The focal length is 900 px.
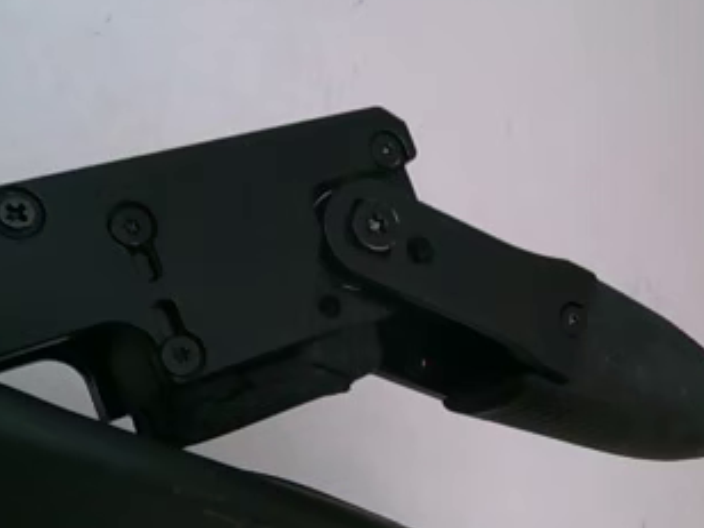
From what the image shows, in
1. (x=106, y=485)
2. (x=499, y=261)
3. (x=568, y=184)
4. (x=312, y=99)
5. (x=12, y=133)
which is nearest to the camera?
(x=106, y=485)

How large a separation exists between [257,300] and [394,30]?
21.8 cm

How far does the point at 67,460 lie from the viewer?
6.3 centimetres

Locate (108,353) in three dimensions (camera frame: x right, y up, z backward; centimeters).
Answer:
(-2.0, -0.8, -7.8)

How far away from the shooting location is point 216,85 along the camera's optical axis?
0.224m

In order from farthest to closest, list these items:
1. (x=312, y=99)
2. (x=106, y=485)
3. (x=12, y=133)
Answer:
(x=312, y=99) > (x=12, y=133) > (x=106, y=485)

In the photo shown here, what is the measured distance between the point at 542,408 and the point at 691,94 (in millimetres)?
423

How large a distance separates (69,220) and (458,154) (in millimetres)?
235

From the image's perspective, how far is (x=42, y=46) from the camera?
0.189 m

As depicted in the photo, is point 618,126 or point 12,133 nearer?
point 12,133

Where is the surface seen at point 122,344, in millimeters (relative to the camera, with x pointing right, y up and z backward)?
(-19, -7, -77)

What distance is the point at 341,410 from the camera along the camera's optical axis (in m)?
0.245

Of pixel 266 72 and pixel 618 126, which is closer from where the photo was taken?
pixel 266 72

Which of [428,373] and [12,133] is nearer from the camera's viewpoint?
[428,373]

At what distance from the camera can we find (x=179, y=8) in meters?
0.219

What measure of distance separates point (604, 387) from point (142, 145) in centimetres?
13.6

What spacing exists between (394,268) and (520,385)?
2.1 cm

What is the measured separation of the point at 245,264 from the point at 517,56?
28.0cm

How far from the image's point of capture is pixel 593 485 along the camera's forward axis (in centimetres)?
34.1

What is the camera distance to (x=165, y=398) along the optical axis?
79 millimetres

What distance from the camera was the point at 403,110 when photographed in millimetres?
280

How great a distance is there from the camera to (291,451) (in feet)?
0.752

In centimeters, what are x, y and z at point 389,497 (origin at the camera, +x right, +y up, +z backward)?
(1.1, -6.7, -25.3)
